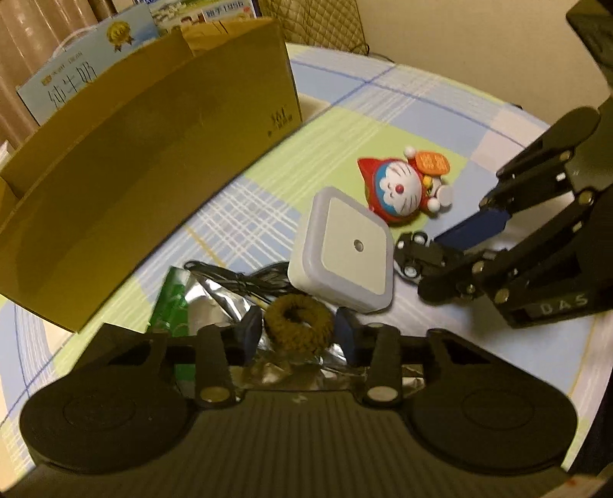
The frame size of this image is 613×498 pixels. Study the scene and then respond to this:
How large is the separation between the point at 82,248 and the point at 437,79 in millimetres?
455

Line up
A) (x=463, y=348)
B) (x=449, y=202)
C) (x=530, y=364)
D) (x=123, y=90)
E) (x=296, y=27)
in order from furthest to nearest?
(x=296, y=27)
(x=123, y=90)
(x=449, y=202)
(x=530, y=364)
(x=463, y=348)

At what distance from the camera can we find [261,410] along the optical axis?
5.7 cm

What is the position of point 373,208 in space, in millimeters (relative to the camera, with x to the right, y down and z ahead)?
(51, -26, 194)

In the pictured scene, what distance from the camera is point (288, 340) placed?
0.14 metres

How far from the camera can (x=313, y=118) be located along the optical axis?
1.003 feet

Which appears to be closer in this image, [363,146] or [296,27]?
[363,146]

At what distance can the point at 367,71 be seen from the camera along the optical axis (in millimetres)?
355

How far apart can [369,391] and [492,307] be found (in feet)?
0.49

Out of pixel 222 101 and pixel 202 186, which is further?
pixel 202 186

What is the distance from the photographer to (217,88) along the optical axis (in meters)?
0.20

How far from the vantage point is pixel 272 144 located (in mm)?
284

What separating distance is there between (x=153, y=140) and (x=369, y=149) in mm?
193

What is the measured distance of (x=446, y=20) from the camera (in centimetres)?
55.6

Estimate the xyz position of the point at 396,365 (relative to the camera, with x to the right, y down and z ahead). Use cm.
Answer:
(2.7, 3.4, 7.3)

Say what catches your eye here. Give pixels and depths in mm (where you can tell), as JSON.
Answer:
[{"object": "brown fuzzy hair tie", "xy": [298, 320]}, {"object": "foil snack packet", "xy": [208, 302], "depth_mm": 177}]

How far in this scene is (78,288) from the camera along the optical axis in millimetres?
189

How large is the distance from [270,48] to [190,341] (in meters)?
0.24
